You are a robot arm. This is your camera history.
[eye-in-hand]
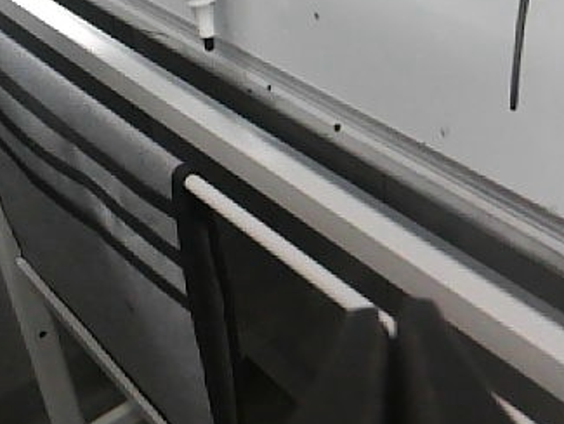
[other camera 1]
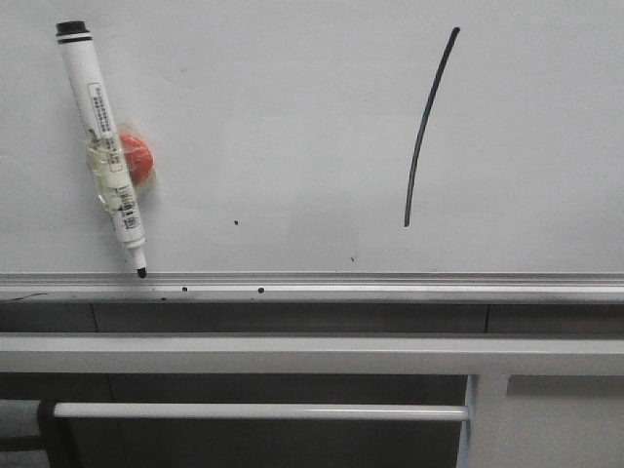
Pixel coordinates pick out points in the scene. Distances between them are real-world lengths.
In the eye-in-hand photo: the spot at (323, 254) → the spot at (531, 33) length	194 millimetres
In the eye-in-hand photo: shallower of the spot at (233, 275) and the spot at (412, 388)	The spot at (412, 388)
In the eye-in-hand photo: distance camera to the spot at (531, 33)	244 millimetres
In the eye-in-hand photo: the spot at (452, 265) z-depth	325 millimetres
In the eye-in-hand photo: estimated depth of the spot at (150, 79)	489 millimetres
